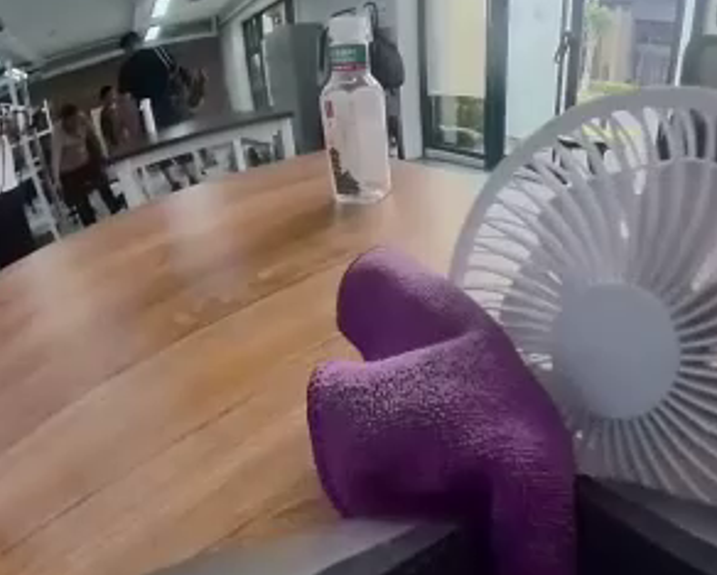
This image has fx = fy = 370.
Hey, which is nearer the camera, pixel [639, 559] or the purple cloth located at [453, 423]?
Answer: pixel [639, 559]
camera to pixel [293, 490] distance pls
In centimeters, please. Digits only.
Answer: 15.3
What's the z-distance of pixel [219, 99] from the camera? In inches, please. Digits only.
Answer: 191.1
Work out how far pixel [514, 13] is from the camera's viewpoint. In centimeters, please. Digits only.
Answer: 227.0
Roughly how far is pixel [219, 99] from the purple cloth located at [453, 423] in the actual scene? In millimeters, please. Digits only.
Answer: 5672
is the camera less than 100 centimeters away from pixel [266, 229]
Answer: yes
